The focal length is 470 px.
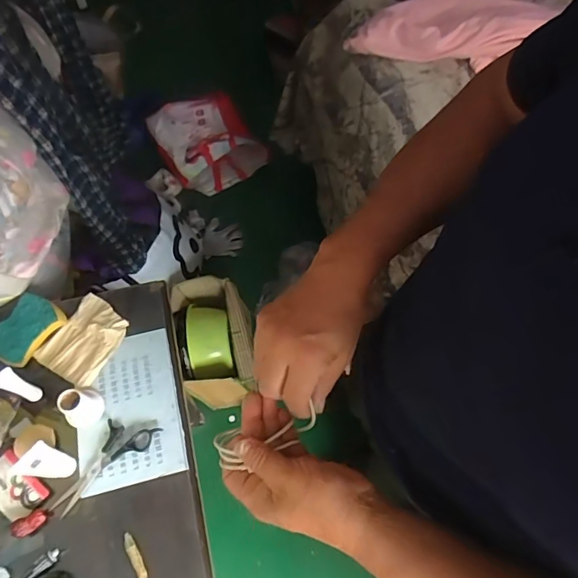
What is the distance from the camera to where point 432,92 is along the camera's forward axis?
42.88 inches

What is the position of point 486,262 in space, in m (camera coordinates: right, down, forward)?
(0.149, -0.020, 0.350)

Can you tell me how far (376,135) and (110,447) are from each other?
88.7 centimetres

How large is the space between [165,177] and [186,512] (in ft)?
4.805

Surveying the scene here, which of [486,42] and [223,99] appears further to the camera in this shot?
[223,99]

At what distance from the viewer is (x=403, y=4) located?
1154mm

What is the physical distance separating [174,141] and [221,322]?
825 mm

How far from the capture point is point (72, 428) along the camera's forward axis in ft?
2.173

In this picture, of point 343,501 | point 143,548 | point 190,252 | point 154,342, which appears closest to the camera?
point 343,501

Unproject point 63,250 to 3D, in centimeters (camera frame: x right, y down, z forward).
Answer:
(-41.9, -7.1, 86.3)

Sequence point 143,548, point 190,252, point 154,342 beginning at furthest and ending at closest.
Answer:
point 190,252, point 154,342, point 143,548

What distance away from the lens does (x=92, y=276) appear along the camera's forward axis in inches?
54.19

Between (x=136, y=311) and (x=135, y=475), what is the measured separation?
0.242 meters

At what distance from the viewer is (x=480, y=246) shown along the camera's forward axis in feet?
1.155

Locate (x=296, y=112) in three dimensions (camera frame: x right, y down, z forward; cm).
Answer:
(2.5, -60.1, 158.4)

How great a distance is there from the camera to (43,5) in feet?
2.453

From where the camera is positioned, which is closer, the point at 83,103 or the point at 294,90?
the point at 83,103

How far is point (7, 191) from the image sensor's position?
570 mm

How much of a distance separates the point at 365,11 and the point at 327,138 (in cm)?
36.4

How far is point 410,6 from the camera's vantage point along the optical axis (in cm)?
115.2

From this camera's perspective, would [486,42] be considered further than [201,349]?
No

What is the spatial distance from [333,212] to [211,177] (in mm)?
701

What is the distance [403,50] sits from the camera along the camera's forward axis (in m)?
1.122
